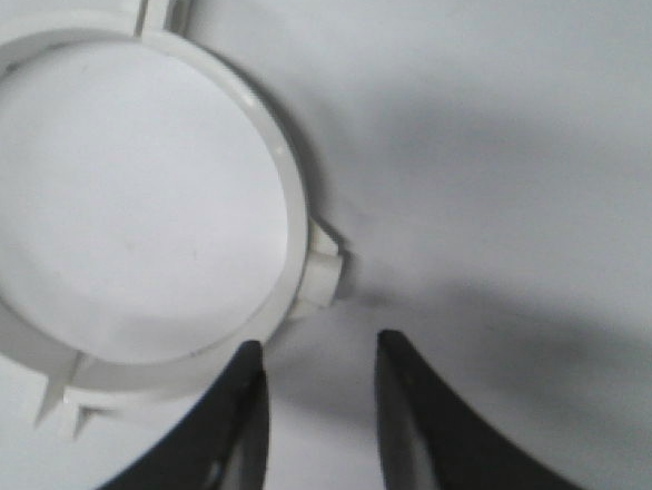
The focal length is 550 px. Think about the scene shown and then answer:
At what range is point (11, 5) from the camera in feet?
0.530

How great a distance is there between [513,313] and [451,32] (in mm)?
90

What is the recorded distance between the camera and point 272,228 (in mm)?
176

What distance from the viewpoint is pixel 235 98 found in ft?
0.498

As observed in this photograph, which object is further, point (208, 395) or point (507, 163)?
point (507, 163)

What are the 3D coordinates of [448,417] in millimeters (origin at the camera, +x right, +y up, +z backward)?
(18, -25, -82)

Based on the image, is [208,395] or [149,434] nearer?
[208,395]

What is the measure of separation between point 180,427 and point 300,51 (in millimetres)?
118

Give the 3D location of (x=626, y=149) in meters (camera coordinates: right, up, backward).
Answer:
(0.091, 0.029, -0.169)

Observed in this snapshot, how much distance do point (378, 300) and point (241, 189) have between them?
5.7 centimetres

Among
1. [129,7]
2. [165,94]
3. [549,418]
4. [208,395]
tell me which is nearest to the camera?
[208,395]

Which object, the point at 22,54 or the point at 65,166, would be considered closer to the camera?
the point at 22,54

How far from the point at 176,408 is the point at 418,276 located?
9.5cm

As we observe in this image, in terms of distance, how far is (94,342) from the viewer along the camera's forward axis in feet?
0.605

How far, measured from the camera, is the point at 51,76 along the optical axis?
16.5cm

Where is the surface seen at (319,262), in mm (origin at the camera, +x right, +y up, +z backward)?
(-2, -5, -163)

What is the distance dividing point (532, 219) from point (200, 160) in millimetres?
106

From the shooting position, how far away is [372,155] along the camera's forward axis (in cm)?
17.0

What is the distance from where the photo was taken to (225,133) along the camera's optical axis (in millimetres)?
169

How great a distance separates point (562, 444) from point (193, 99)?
0.168 metres

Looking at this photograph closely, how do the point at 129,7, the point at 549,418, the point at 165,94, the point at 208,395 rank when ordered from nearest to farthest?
the point at 208,395
the point at 129,7
the point at 165,94
the point at 549,418

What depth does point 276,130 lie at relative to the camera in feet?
0.498

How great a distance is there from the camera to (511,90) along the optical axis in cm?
16.5
